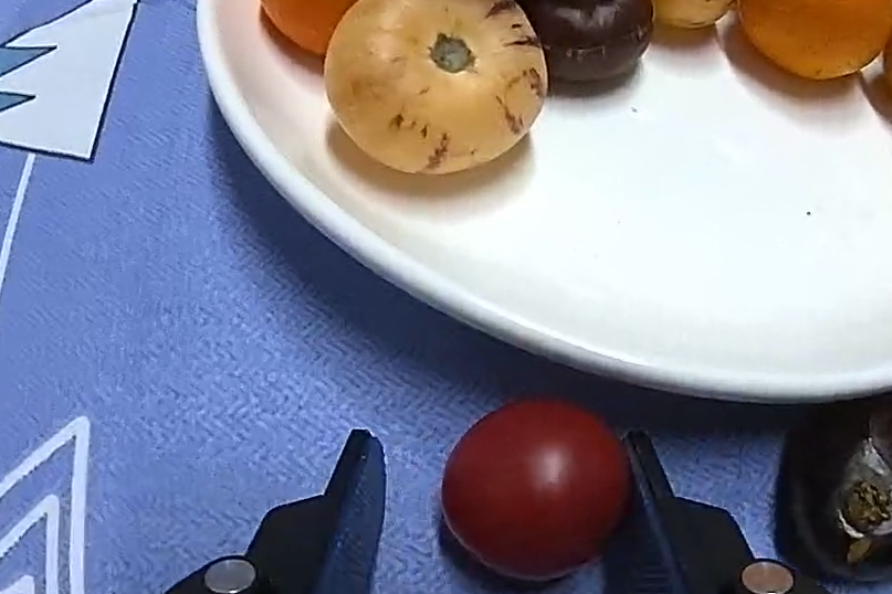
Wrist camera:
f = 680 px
Input: For the white plate @ x=717, y=233, the stationary target, which direction must the red tomato @ x=537, y=486 be moved horizontally in the image? Format: JSON
Output: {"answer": "right"}
Input: Is the red tomato @ x=537, y=486 narrow enough for a 1 centimetre grip? Format: JSON
Output: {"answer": false}
Input: When the red tomato @ x=537, y=486 is the comparison point, does the white plate @ x=717, y=233 sit farther from the camera or closer to it? Format: JSON
Output: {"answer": "farther"}
Input: in the picture, is the white plate @ x=717, y=233 down or up relative to the red tomato @ x=537, y=486? Format: JSON
Output: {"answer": "up"}
